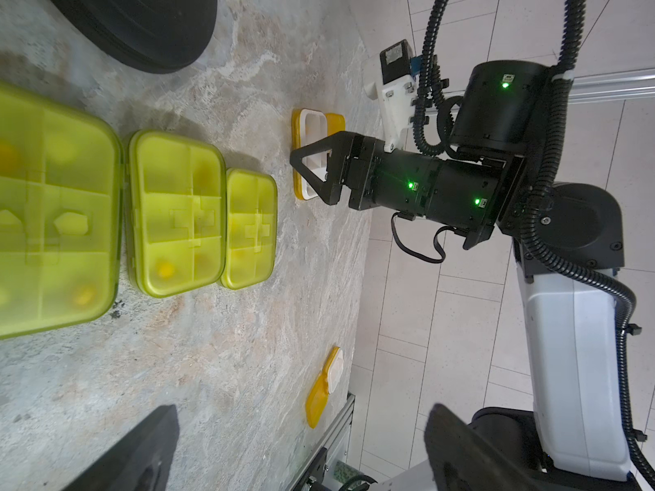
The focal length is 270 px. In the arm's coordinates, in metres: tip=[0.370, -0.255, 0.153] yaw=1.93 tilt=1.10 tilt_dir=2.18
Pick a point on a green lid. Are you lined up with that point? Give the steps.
Green lid: pixel (21, 169)
Spot straight below the gripper: (90, 324)
Error right in the picture ≈ -0.021 m
Error up in the picture ≈ 0.078 m
Picture right, in the arm's axes = (cos(yaw), sin(yaw)) = (cos(1.93), sin(1.93)) = (-0.352, 0.936)
Picture up, in the arm's axes = (-sin(yaw), cos(yaw)) = (-0.936, -0.352)
Move = error right × picture right + error up × picture up = -0.021 × (-0.352, 0.936) + 0.078 × (-0.936, -0.352) = (-0.066, -0.047) m
Target = tip + move = (0.370, -0.255) + (-0.066, -0.047) = (0.304, -0.302) m
Distance to move = √((-0.066)² + (-0.047)²) = 0.081 m
Lined up (within 0.02 m)? 0.081 ≥ 0.02, so no
